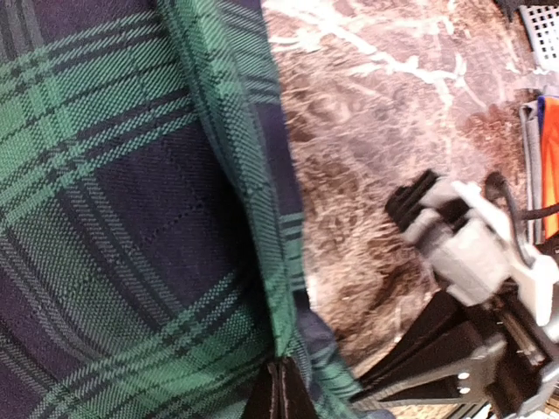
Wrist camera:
Tell which is farther away: point column 431, row 131 or point column 445, row 267. -> point column 431, row 131
How far away from the viewer does point column 316, row 341 sit? -> 0.132 metres
How far do you reckon point column 316, row 341 is from point column 66, row 357? -> 0.108 metres
